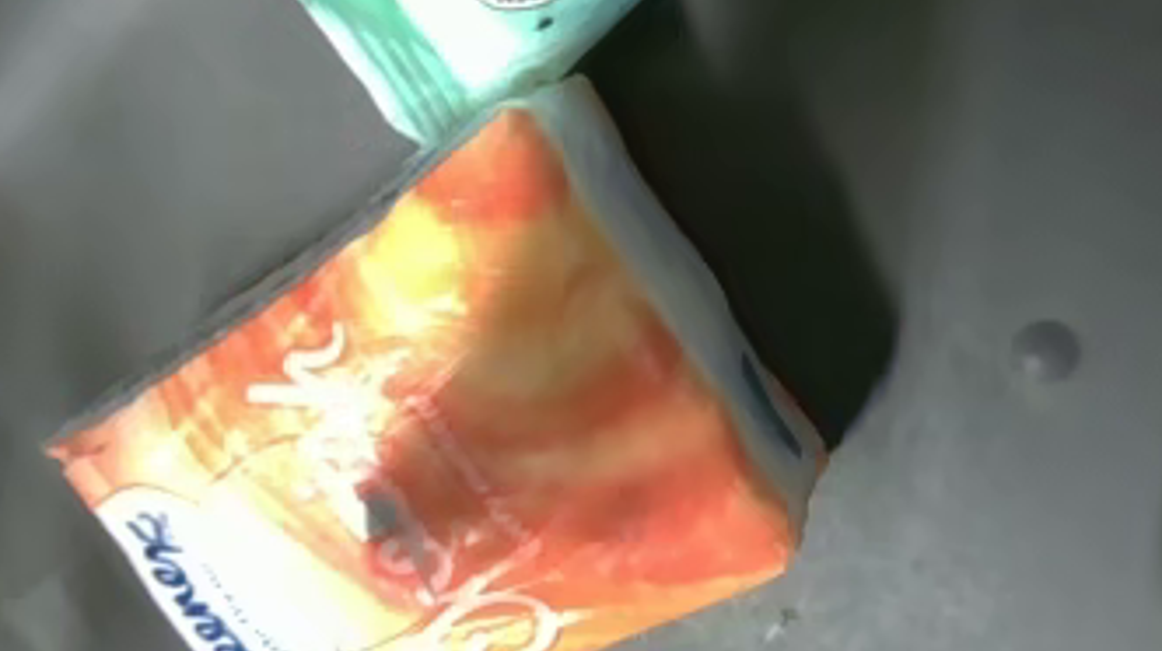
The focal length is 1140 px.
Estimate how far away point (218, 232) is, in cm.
14.7
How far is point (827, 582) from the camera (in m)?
0.135
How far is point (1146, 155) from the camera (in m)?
0.108
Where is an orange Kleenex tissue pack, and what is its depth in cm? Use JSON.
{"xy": [467, 467], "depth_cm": 11.0}
